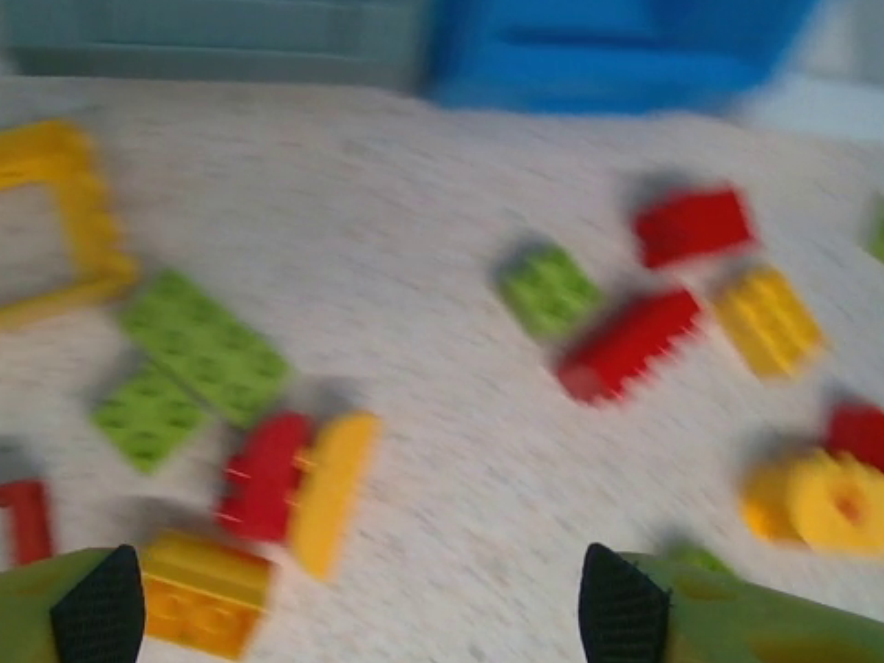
If a robot mixed up left and right and fetched what it thought was the right one of the green brick seen at (180,326) and the yellow lego brick seen at (765,321) in this image, which would it bring, the yellow lego brick seen at (765,321) or the green brick seen at (180,326)? the green brick
Which way would a fan aimed from the yellow lego brick seen at (765,321) at the green brick seen at (180,326) push the air, left or right as seen by the camera? left
